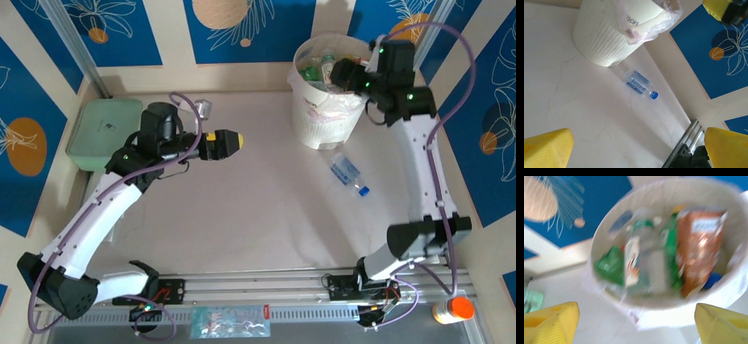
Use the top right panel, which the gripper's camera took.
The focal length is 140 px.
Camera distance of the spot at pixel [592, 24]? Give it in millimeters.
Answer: 383 mm
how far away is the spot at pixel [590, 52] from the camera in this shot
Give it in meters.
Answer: 0.463 m
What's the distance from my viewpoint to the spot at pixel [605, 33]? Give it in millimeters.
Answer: 389 mm
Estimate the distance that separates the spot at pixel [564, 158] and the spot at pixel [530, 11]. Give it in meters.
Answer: 0.536 m
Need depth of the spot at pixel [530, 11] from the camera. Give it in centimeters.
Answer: 43.8 cm
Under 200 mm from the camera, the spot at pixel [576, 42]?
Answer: No
